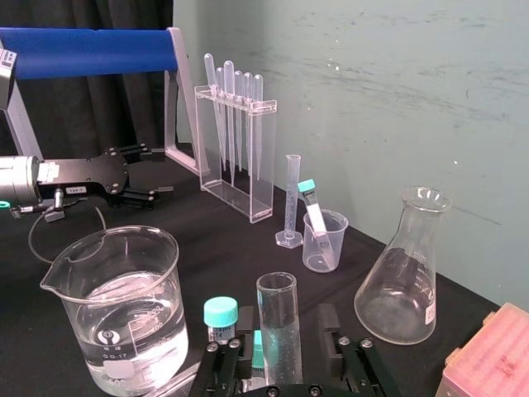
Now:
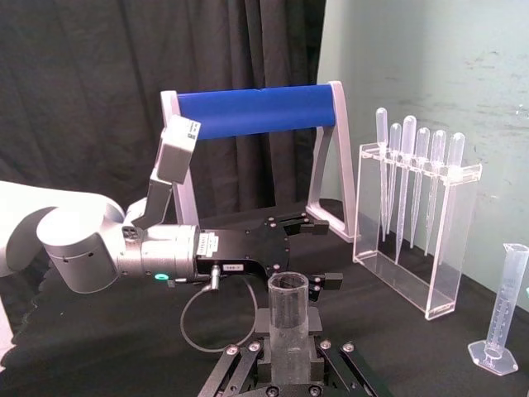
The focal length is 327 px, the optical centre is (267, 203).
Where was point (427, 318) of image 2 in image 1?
[251, 221]
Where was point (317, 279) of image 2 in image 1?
[152, 192]
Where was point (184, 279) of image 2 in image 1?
[31, 208]
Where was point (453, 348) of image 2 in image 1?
[265, 238]
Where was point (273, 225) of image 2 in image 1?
[113, 154]
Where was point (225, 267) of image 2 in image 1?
[68, 190]
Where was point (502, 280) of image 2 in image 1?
[288, 182]
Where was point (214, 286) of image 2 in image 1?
[57, 205]
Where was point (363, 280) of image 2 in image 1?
[207, 202]
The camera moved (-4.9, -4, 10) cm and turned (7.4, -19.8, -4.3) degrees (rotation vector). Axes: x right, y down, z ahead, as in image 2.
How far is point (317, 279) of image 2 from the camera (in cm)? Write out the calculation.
Match in image 1: (152, 192)
Lens distortion: small
With the camera's turn undone = (152, 192) rotated by (-7.4, 19.8, 4.3) degrees = (269, 230)
Parallax in y = 230 - 279 = -49 px
Pixels from centre = 230 - 203 = 27 px
Depth = (focal length · move down - pixels from centre · move ahead) / parallax = (327 · (-4) - 27 · 10) / (-49) = (-1308 - 270) / (-49) = -1578 / (-49) = 32.2 cm
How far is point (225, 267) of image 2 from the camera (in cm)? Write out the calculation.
Match in image 1: (68, 190)
Lens distortion: small
With the camera's turn undone = (68, 190) rotated by (-7.4, 19.8, 4.3) degrees = (200, 223)
Parallax in y = 223 - 267 = -44 px
Pixels from centre = 223 - 203 = 20 px
Depth = (focal length · move down - pixels from centre · move ahead) / parallax = (327 · (-4) - 20 · 10) / (-44) = (-1308 - 200) / (-44) = -1508 / (-44) = 34.3 cm
